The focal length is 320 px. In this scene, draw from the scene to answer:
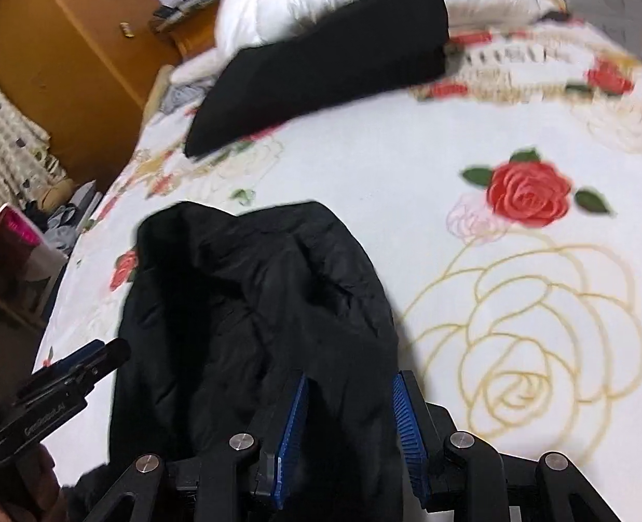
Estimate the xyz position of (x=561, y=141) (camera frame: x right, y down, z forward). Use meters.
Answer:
(0.253, -0.141, 0.255)

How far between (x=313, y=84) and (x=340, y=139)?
0.138 m

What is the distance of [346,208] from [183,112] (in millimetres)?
966

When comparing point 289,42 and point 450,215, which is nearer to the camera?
point 450,215

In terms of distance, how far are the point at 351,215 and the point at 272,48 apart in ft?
1.277

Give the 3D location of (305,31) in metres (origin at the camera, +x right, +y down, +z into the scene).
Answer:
(-0.036, -0.393, 0.442)

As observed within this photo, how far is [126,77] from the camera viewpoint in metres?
0.925

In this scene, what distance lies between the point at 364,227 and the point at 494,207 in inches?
4.72

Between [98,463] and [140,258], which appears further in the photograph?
[98,463]

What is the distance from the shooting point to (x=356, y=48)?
41.3 centimetres

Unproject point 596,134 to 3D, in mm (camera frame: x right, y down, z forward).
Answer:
(303, -159, 239)

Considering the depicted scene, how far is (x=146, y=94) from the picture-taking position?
3.363 ft

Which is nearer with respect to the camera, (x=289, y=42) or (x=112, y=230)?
(x=289, y=42)

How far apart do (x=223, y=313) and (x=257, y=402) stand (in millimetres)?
92

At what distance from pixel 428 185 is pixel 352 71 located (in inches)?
10.50

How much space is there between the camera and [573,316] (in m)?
0.164

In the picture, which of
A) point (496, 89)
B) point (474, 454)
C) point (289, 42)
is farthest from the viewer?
point (289, 42)

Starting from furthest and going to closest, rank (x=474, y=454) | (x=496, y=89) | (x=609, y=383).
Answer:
1. (x=496, y=89)
2. (x=609, y=383)
3. (x=474, y=454)

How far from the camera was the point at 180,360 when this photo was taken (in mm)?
221

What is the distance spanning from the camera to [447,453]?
6.6 centimetres

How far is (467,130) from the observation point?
321 millimetres

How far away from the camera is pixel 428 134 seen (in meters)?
0.342

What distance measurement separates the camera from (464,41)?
19.66 inches
